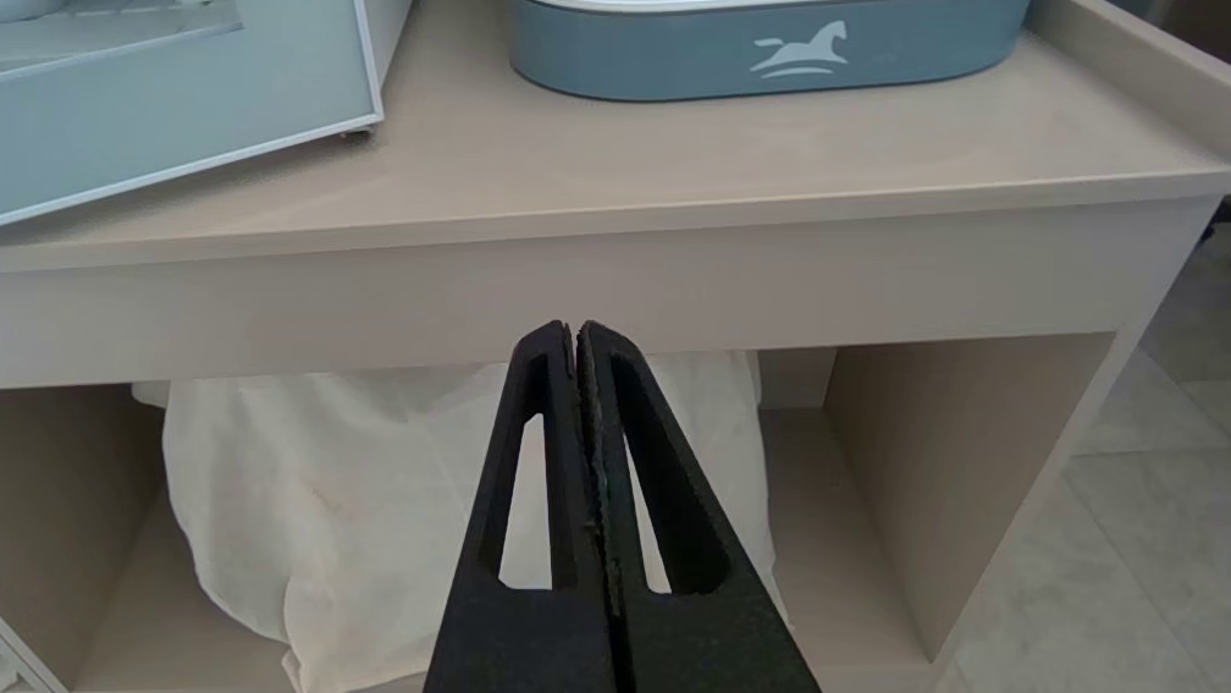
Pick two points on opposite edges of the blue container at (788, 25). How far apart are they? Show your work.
Physical size ≈ 31.2 cm
Endpoints: (512, 25), (1021, 25)
Size in the image = 1021 - 512 = 509 px
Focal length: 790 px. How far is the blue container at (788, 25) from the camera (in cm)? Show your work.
Depth = focal length × physical size / size in the image = 790 × 31.2 / 509 = 48.4 cm
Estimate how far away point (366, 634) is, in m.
0.735
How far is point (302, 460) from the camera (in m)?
0.668
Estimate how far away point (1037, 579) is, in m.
1.241
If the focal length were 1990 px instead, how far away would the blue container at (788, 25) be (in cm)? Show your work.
Depth = focal length × physical size / size in the image = 1990 × 31.2 / 509 = 122.0 cm
